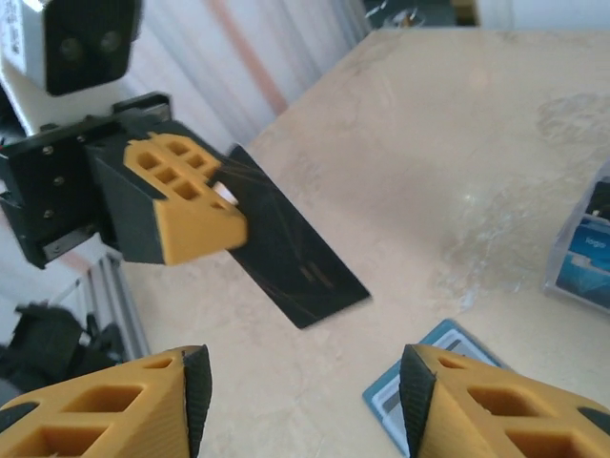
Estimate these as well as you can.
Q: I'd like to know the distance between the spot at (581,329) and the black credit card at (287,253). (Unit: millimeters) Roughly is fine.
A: 259 mm.
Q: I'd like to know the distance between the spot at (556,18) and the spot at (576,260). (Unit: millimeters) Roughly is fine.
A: 486 mm.
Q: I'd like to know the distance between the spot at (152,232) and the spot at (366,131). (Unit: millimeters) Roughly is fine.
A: 475 mm.
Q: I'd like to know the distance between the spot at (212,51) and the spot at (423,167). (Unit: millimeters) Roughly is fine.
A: 477 mm.
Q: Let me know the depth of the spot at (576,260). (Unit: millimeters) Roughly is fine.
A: 287 mm.
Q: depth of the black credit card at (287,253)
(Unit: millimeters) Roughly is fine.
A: 168 mm.
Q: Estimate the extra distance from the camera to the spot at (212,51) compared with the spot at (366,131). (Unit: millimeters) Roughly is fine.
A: 124 mm.
